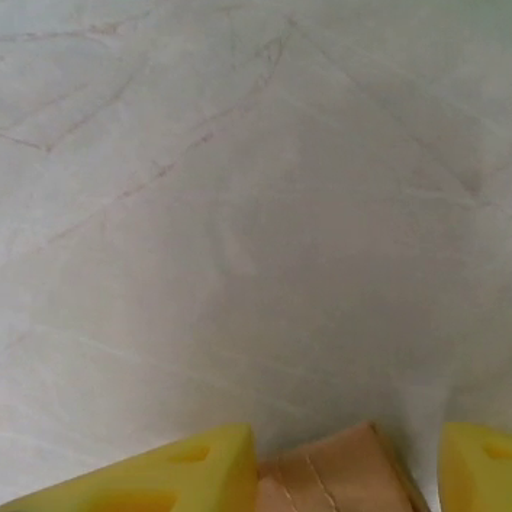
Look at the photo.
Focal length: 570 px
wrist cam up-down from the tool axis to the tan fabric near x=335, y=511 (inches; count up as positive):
-0.3
